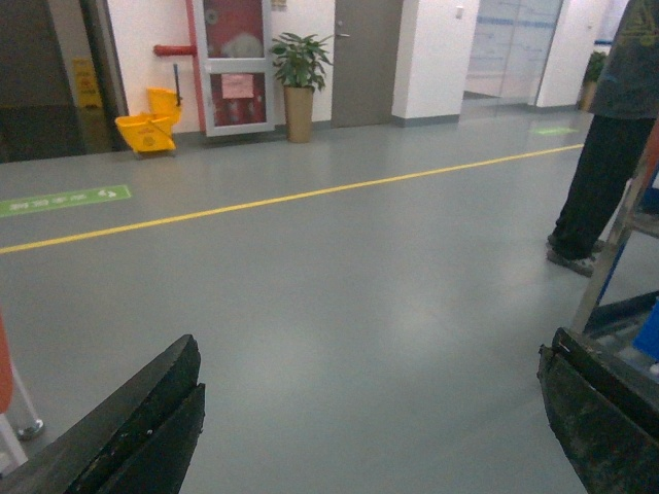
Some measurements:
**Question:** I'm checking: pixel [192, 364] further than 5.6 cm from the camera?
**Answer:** Yes.

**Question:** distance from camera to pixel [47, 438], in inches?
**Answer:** ~45.7 in.

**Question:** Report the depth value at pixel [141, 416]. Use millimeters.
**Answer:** ~76 mm.

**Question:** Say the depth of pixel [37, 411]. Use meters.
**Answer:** ~1.236 m.

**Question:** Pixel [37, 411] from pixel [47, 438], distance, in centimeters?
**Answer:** ~12.4 cm.

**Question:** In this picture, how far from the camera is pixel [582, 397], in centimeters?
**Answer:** ~8.7 cm.

